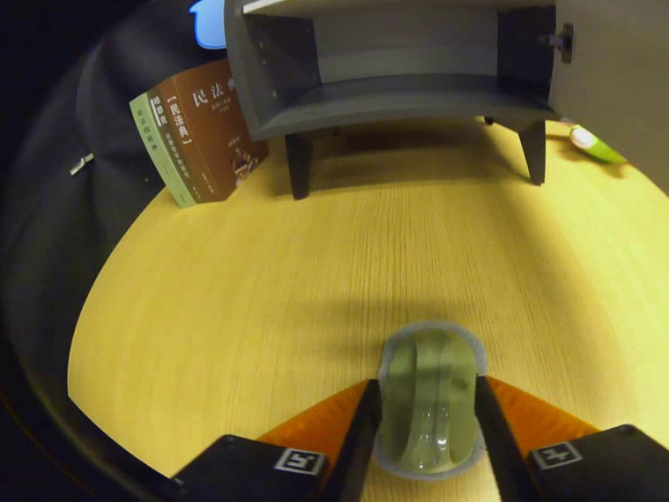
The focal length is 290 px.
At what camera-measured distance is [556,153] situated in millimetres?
338

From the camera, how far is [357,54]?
42.7 centimetres

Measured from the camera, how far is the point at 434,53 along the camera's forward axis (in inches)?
15.57

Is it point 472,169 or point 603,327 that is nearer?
point 603,327

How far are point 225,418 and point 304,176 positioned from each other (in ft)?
1.077

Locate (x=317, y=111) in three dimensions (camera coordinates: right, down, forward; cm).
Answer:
(-3.2, -18.6, 30.8)

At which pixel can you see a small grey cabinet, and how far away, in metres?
[391, 101], 0.290 metres

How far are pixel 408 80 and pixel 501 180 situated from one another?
24.5 cm

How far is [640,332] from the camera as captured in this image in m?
0.128

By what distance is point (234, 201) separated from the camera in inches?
17.15

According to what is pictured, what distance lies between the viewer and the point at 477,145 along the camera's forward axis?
1.288 feet

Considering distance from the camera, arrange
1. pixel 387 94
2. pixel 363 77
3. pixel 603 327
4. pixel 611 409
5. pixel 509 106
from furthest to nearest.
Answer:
1. pixel 363 77
2. pixel 387 94
3. pixel 509 106
4. pixel 603 327
5. pixel 611 409

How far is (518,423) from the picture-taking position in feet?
0.242

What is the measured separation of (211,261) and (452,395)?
31.2 centimetres

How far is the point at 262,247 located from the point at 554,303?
30.6 cm

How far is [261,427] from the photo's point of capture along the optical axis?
0.179 meters

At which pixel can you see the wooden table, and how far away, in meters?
[383, 259], 0.268 meters

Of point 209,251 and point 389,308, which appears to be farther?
point 209,251

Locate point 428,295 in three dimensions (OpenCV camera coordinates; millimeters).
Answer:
(76, 43, 226)
